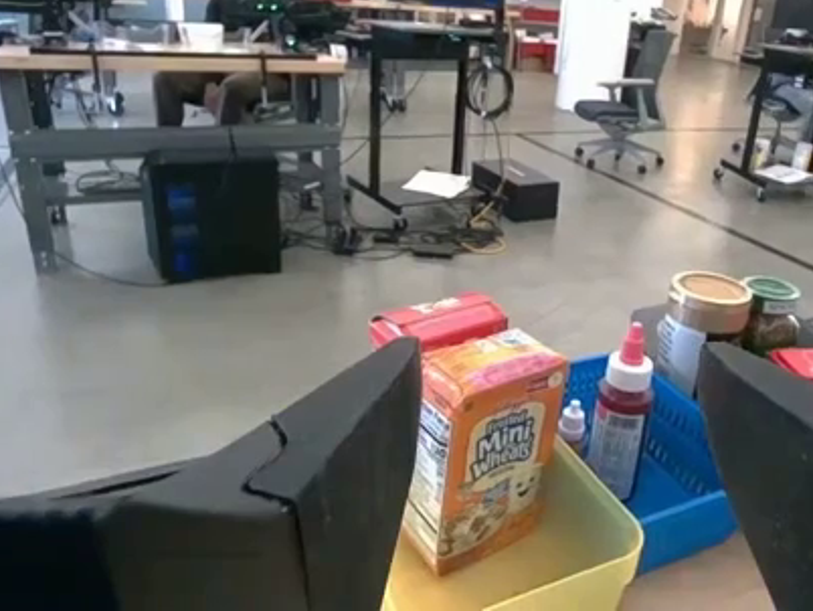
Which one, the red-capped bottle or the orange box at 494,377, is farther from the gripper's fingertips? the red-capped bottle
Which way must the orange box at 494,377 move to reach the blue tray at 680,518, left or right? right
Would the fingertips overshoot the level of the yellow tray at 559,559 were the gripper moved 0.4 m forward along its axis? yep
